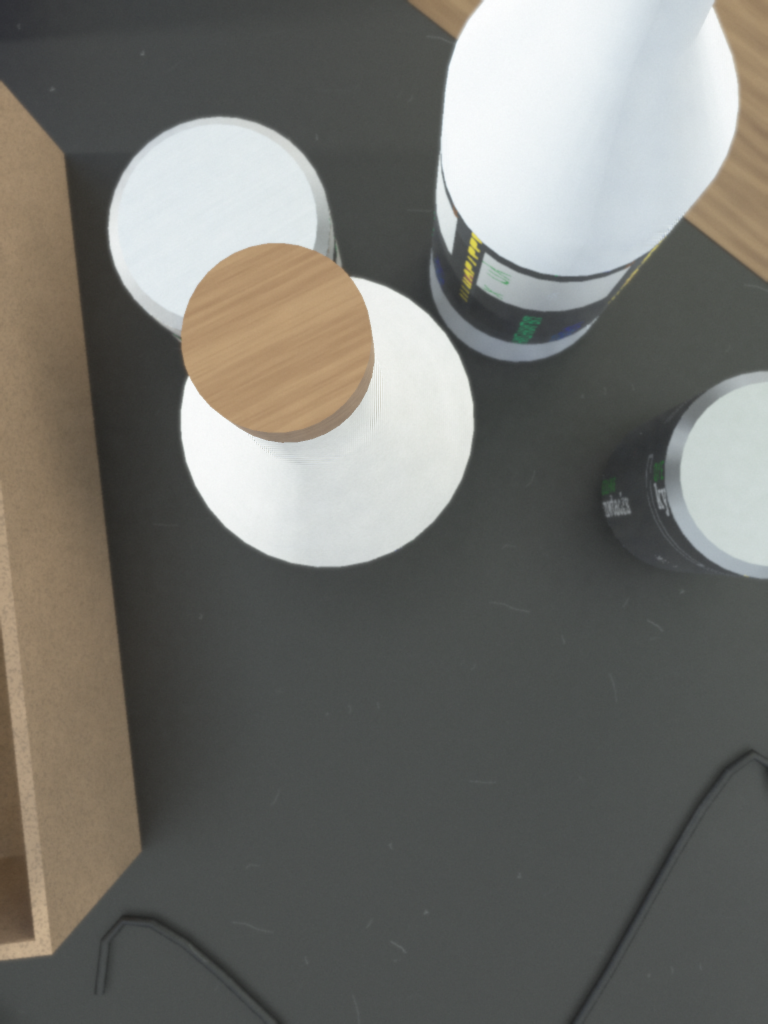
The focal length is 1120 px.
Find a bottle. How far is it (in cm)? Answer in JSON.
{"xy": [304, 387], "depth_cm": 17.6}
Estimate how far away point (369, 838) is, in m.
0.47
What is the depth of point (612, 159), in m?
0.26
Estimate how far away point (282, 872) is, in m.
0.47
